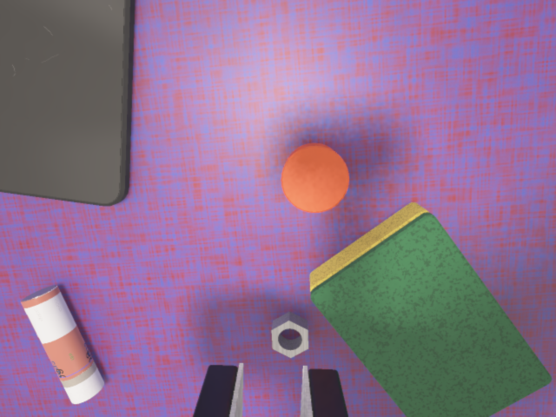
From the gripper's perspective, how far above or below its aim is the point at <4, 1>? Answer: Shift 144 millimeters up to line up.
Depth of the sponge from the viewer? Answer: I'd say 173 millimeters.
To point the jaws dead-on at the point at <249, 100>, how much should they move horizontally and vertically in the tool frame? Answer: The move is 13 millimeters left and 100 millimeters up.
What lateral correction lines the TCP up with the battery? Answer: It comes to 115 millimeters left.
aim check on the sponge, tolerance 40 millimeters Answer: no
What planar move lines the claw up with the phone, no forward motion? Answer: Go 101 millimeters left and 101 millimeters up.
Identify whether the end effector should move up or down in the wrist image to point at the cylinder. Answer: Up, in the camera frame.
